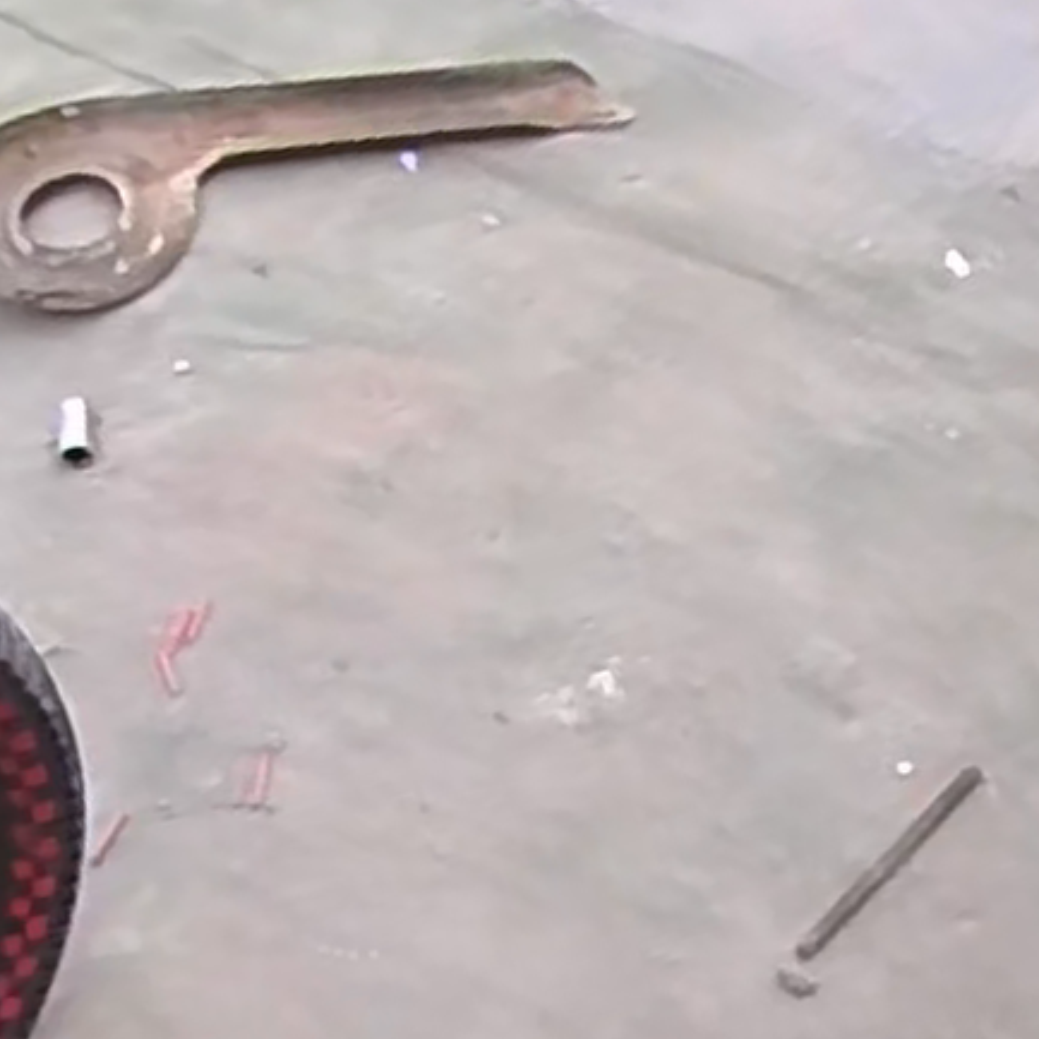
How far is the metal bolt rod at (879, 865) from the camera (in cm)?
88.5
